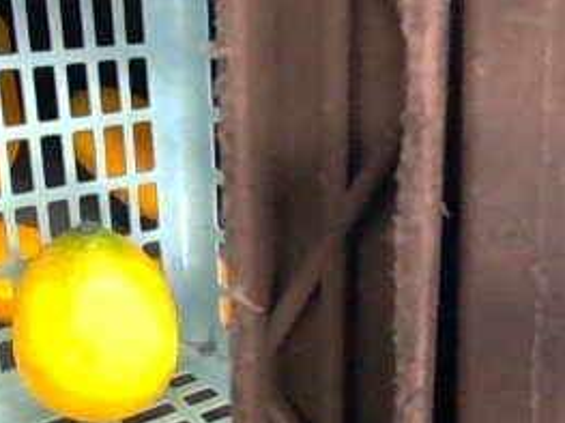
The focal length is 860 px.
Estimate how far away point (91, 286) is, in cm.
32.8
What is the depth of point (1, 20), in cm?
33.0
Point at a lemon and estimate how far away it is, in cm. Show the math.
Position in the image: (97, 338)
Edges: (16, 323), (177, 323)
Size in the image = 177 - 16 = 161 px
True size ≈ 6.2 cm
Depth = focal length × true size / size in the image = 860 × 6.2 / 161 = 33.1 cm
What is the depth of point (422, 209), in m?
0.069
